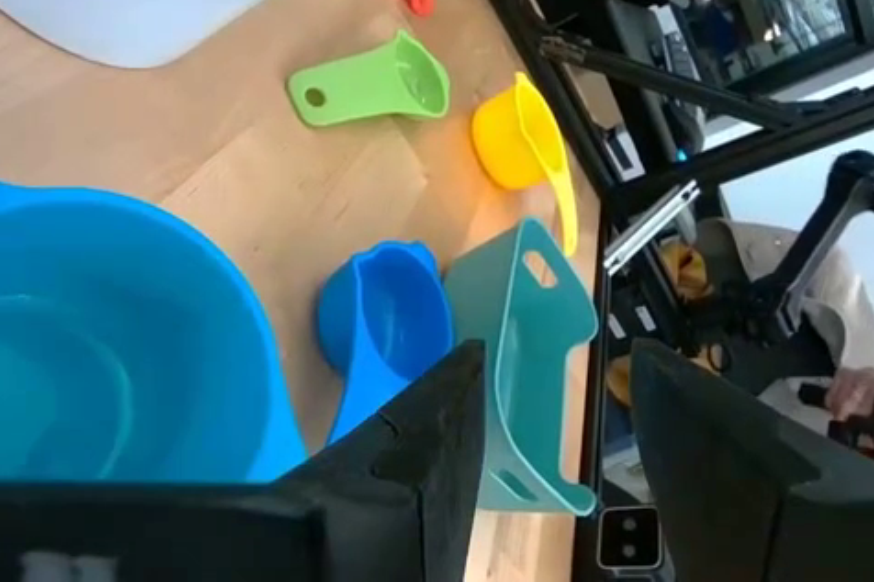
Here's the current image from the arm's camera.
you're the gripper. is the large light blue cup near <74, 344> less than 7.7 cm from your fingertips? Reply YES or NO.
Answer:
NO
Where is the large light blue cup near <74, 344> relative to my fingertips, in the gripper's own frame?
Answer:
left 13.1 cm / down 2.5 cm / forward 5.2 cm
